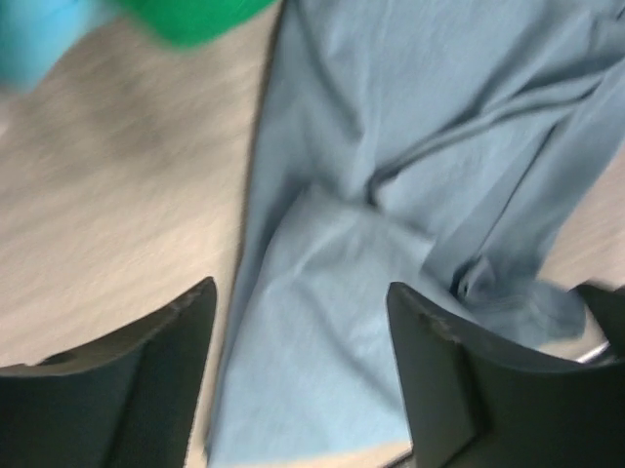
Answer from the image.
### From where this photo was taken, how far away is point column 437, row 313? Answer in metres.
0.103 m

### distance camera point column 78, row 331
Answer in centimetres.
21.2 cm

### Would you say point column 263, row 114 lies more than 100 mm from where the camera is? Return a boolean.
true

